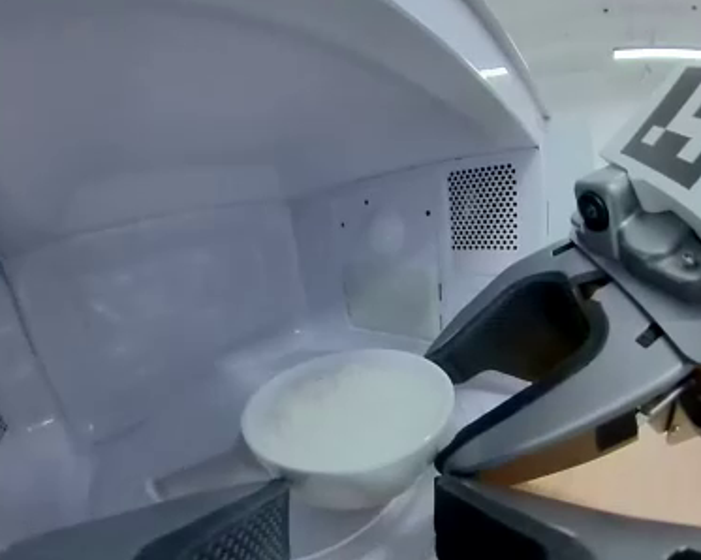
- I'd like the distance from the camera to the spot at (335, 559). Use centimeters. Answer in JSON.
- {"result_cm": 8.0}
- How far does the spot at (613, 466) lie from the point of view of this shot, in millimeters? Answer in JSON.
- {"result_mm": 133}
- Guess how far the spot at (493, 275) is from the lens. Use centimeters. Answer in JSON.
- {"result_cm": 18.8}
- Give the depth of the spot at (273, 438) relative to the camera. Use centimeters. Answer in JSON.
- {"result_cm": 9.2}
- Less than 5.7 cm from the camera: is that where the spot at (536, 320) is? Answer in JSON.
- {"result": false}
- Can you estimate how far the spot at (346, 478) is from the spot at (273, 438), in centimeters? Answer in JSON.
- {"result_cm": 3.3}
